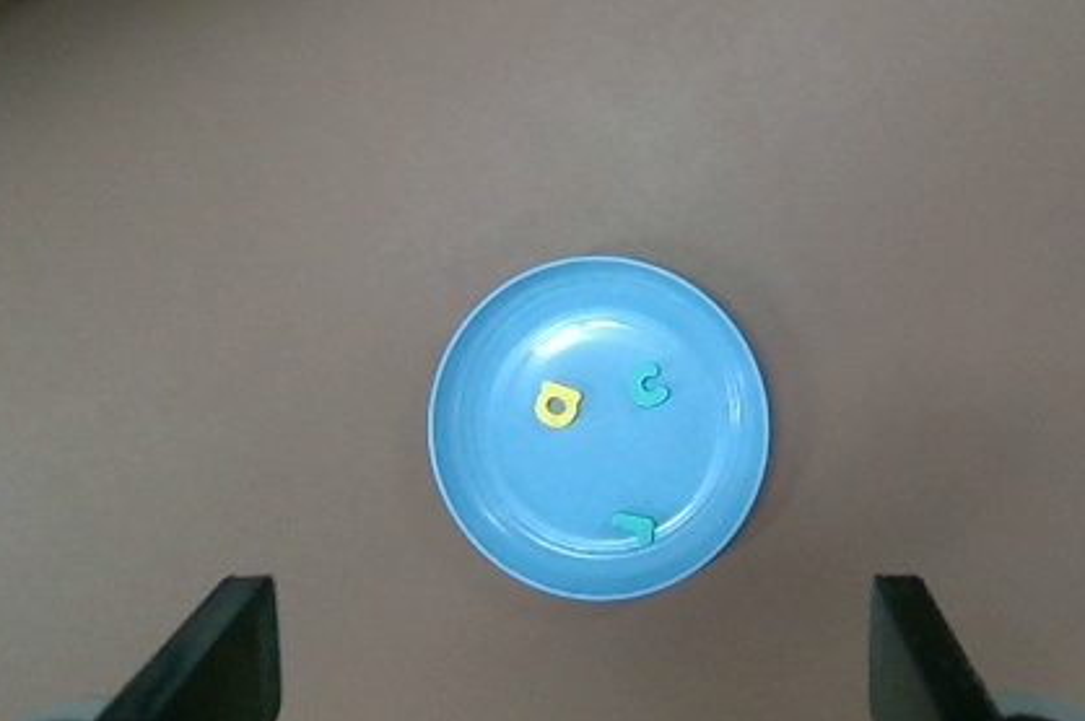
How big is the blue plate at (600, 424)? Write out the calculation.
Physical span ≈ 19.8 cm
Edge pixels: (598, 258), (598, 600)
Span in the image = 600 - 258 = 342 px
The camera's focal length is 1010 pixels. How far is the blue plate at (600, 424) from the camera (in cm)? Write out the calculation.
Distance from the camera = focal length × physical span / span in the image = 1010 × 19.8 / 342 = 58.5 cm
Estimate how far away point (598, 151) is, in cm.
61.3
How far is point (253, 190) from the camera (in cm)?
62.7
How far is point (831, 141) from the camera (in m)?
0.603
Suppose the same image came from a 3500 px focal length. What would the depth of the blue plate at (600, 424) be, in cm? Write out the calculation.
Distance from the camera = focal length × physical span / span in the image = 3500 × 19.8 / 342 = 202.6 cm
